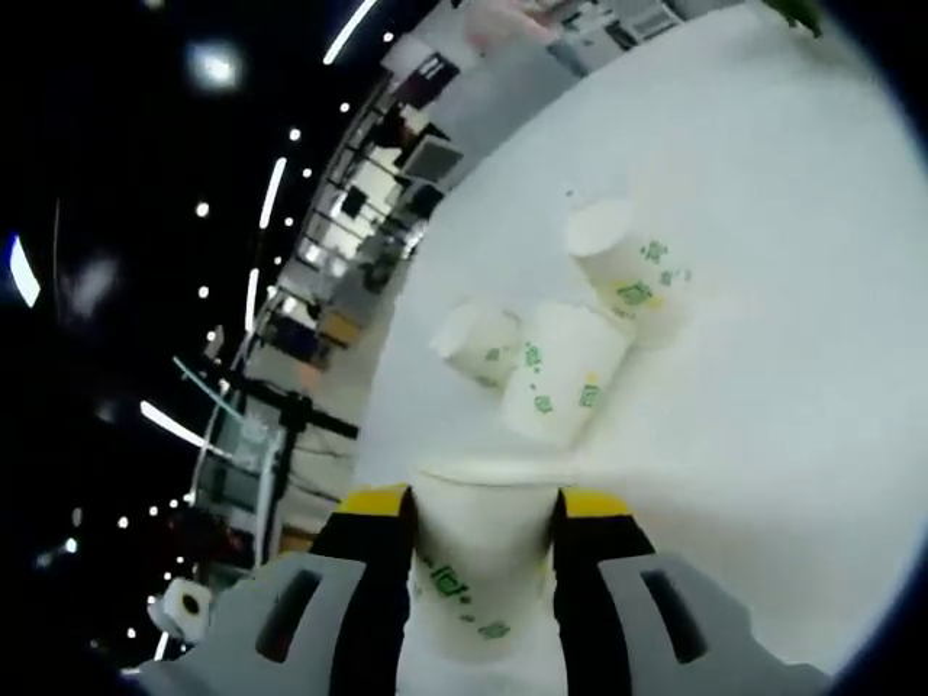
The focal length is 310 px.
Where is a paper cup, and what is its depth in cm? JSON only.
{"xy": [572, 354], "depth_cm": 16.1}
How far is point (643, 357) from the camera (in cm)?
18.2
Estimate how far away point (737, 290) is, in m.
0.139
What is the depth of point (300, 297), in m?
4.558
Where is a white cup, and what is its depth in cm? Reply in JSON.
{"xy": [640, 276], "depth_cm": 14.1}
